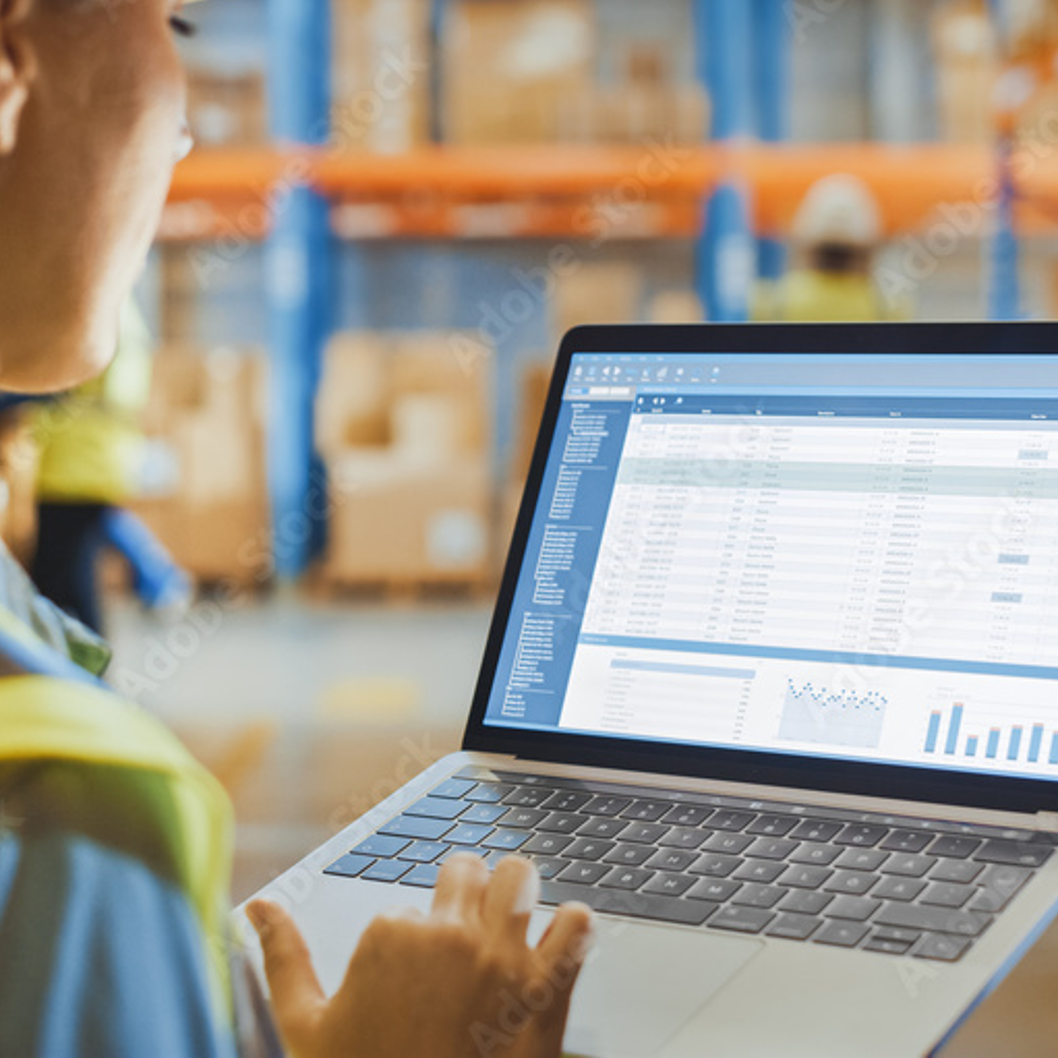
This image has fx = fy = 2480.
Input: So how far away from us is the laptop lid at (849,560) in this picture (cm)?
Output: The z-distance from the camera to the laptop lid at (849,560) is 102.5 cm.
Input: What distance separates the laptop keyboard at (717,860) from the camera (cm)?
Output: From where the picture was taken, the laptop keyboard at (717,860) is about 98.8 cm away.
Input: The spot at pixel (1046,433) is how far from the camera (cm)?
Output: The distance between the lens and the spot at pixel (1046,433) is 102.3 cm.
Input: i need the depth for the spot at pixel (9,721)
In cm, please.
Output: Relative to the camera, the spot at pixel (9,721) sits at a depth of 84.9 cm.
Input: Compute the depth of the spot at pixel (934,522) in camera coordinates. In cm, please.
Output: From where the picture was taken, the spot at pixel (934,522) is about 102.2 cm away.
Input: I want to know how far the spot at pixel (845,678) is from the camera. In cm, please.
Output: The distance between the lens and the spot at pixel (845,678) is 101.9 cm.
